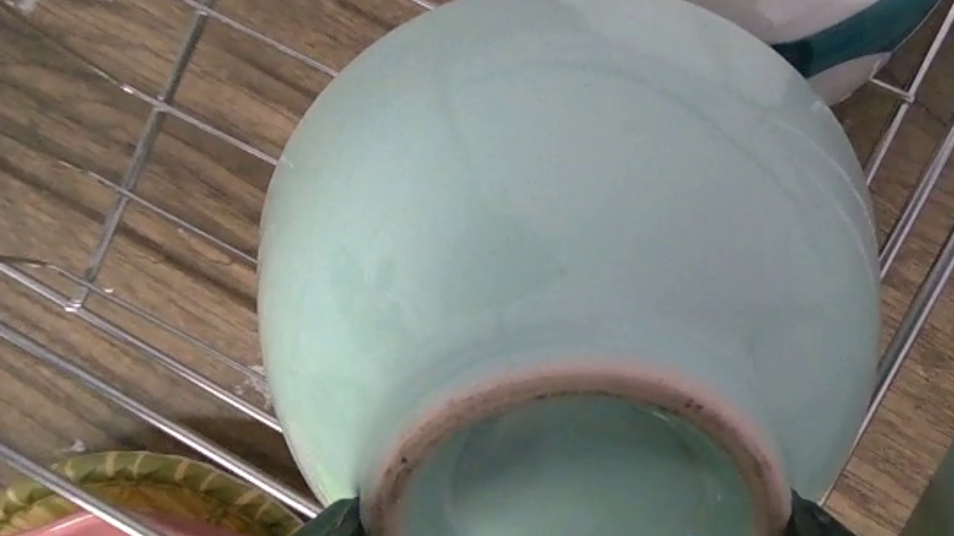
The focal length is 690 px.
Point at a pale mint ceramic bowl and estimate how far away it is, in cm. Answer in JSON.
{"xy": [567, 255], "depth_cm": 8.3}
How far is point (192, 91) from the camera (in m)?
0.235
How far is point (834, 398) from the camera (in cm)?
9.6
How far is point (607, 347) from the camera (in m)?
0.076
